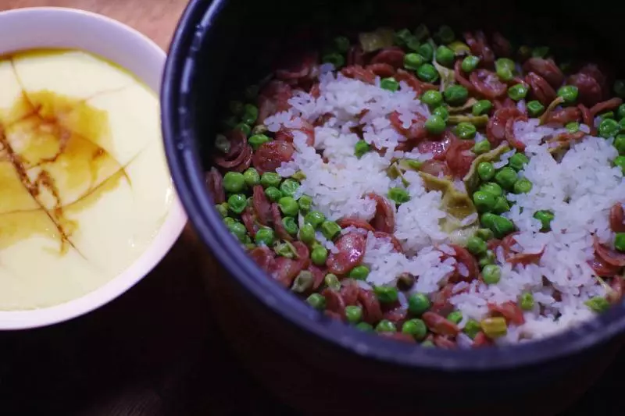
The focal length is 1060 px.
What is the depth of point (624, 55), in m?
0.505
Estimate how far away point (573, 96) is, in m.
0.501
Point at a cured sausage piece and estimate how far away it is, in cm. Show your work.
Pixel: (347, 254)
Edges: (332, 272), (362, 234)
Size in pixels = sqrt((362 - 332)^2 + (272 - 234)^2) = 48 px
Actual size ≈ 2.1 cm
Depth = focal length * actual size / size in pixels = 1060 * 2.1 / 48 = 46.4 cm
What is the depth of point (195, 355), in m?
0.492
